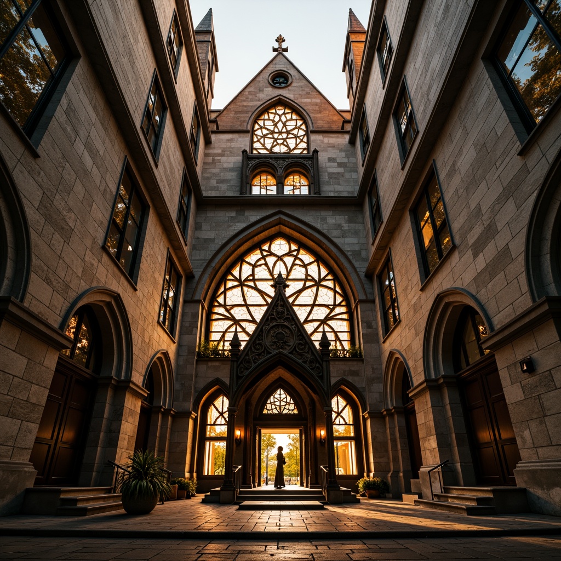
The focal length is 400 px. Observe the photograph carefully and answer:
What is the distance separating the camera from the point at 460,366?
381 inches

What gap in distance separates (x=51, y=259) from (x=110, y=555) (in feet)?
17.0

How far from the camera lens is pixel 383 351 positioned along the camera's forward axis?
14586 mm

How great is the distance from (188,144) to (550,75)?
1229 centimetres

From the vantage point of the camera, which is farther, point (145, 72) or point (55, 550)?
point (145, 72)

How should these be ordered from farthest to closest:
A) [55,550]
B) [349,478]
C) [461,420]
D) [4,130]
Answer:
[349,478], [461,420], [4,130], [55,550]

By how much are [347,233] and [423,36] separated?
8.01 m

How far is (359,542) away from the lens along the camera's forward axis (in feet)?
14.3

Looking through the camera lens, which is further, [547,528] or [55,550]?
[547,528]

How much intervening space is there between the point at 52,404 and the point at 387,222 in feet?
35.2

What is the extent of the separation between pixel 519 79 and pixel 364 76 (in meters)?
10.7

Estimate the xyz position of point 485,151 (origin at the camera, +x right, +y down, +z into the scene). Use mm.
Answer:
(4072, -2568, 7867)

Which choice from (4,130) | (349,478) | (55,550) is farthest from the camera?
(349,478)

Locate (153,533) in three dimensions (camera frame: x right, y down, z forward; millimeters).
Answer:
(-1536, 3048, 4766)

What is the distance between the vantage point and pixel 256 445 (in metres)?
15.3

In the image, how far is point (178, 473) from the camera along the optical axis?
12859mm

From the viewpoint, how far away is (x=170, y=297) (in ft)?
48.0

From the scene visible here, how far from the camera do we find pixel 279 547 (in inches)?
163

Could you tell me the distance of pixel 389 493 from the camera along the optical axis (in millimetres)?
12383

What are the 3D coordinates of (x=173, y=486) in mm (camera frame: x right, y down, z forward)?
(-3143, 6054, 11602)

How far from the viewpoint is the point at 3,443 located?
5840mm

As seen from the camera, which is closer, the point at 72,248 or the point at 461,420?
the point at 72,248

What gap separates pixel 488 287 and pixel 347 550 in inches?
220
